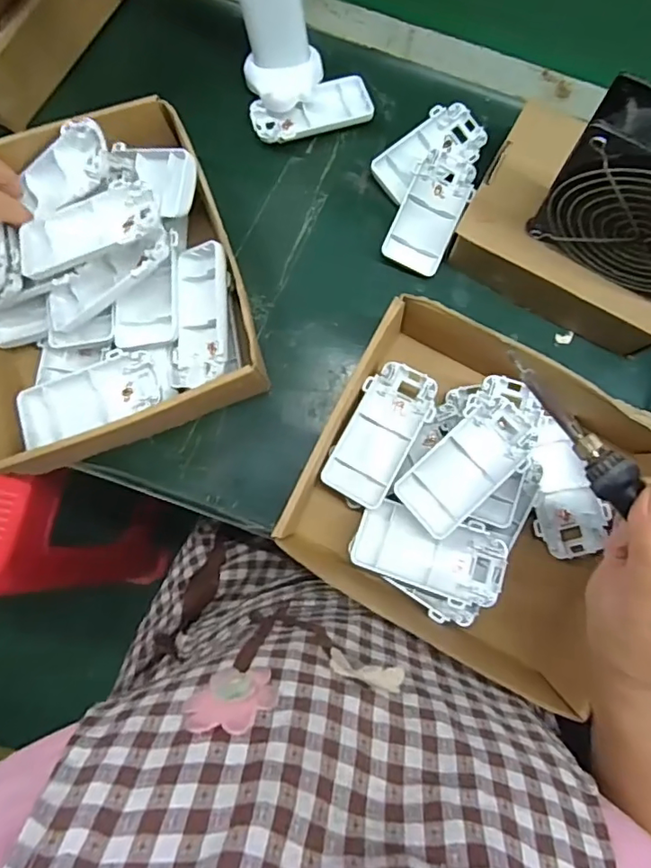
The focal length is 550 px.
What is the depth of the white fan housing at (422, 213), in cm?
43.3
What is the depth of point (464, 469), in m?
0.35
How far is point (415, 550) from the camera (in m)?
0.35
